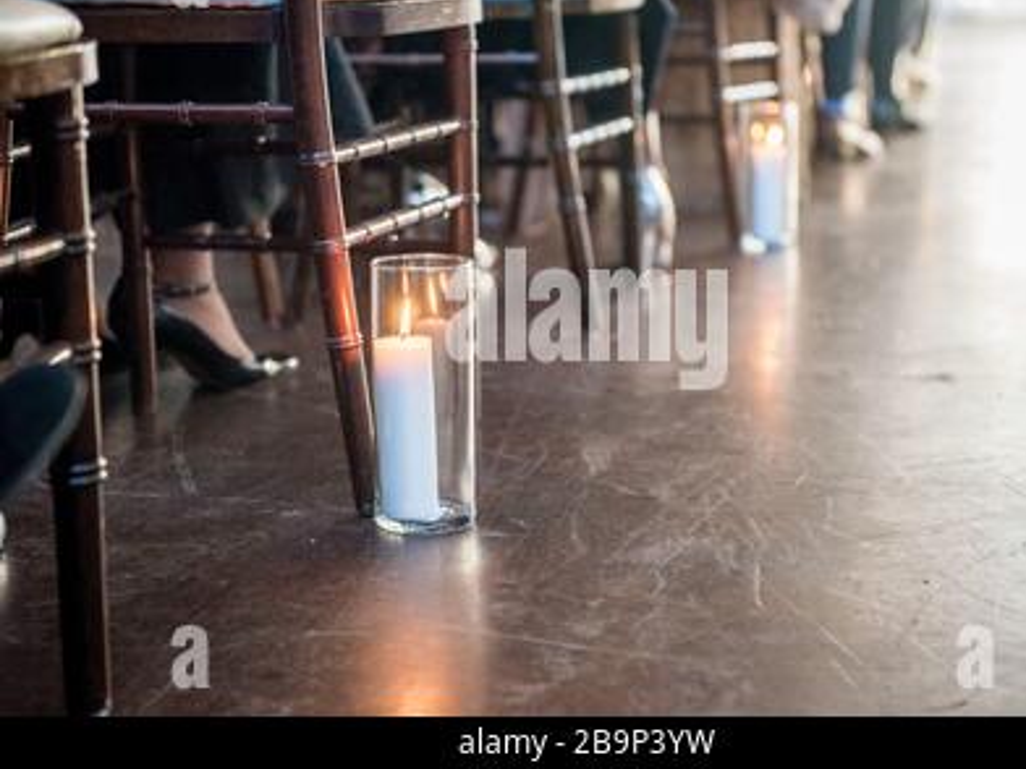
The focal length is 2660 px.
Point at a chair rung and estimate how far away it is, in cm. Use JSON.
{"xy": [189, 113], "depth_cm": 220.9}
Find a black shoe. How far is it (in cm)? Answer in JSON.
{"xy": [200, 343], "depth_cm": 257.9}
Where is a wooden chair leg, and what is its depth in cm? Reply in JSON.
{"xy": [87, 438], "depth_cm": 178.2}
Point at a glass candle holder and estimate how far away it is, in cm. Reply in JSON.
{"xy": [425, 393], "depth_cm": 213.8}
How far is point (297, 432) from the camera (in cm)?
246.1
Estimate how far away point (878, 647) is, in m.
1.911
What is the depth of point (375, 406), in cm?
216.0
